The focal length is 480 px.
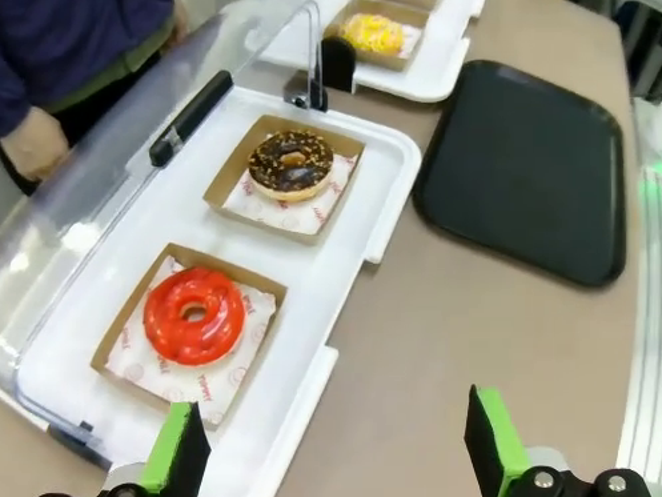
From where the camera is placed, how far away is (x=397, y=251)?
49.5cm

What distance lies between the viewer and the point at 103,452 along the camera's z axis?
0.345 m

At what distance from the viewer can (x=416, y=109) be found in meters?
0.619

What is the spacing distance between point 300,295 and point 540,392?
0.249m

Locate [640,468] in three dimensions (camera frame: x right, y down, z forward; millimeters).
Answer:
(394, 270, 475)

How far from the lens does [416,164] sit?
533 mm

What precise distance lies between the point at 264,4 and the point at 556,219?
40.0cm

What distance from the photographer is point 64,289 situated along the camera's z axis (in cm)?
25.1

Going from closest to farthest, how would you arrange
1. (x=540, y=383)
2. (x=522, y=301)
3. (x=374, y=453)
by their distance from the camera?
(x=374, y=453)
(x=540, y=383)
(x=522, y=301)

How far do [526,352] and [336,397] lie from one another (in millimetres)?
191

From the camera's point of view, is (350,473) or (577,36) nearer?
(350,473)

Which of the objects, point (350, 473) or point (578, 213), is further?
point (578, 213)

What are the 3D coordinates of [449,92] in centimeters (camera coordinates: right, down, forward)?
(16.1, -21.0, 61.7)

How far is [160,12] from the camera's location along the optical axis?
2.244ft

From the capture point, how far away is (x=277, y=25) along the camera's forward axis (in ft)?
1.300

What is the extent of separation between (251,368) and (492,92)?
0.511 meters

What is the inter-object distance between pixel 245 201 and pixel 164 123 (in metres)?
0.197

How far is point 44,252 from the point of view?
0.261m

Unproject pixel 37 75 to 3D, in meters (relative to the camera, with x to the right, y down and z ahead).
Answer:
(-0.423, -0.258, 0.583)

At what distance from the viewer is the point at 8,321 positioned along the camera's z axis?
23.9 centimetres

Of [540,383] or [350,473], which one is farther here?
[540,383]

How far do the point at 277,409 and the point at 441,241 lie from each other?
0.798 ft

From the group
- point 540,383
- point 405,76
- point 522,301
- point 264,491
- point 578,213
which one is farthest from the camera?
point 405,76
